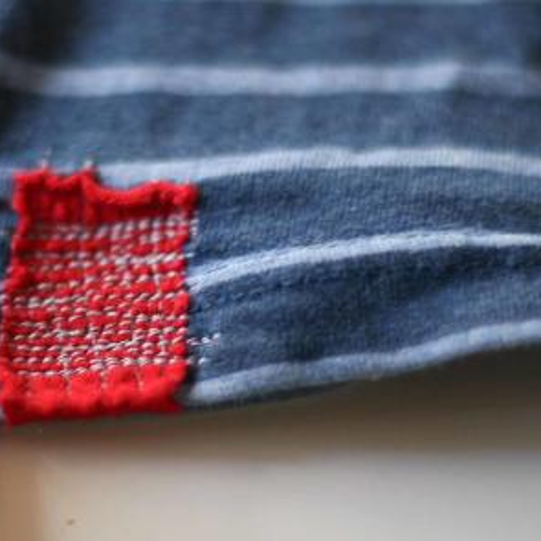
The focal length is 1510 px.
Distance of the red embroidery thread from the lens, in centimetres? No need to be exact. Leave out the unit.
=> 19
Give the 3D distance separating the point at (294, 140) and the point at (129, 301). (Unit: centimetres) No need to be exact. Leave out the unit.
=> 3
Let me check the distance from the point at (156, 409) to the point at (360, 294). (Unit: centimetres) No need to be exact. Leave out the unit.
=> 3
